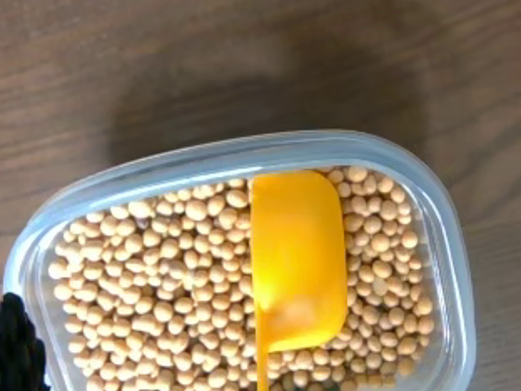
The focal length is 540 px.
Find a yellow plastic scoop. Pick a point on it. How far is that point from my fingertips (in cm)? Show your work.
Where the fingertips would meet: at (288, 337), depth ≈ 9.5 cm
Yellow plastic scoop: at (296, 216), depth ≈ 18.6 cm
Forward = object depth − fingertip depth = 18.6 − 9.5 = 9.1 cm
Right of the fingertips ≈ 0.3 cm
Down from the fingertips ≈ -0.8 cm
Total distance = √(forward² + right² + down²) = √(9.1² + 0.3² + (-0.8)²) = 9.1 cm
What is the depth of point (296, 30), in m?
0.243
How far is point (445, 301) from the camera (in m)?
0.196
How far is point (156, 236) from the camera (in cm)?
20.0
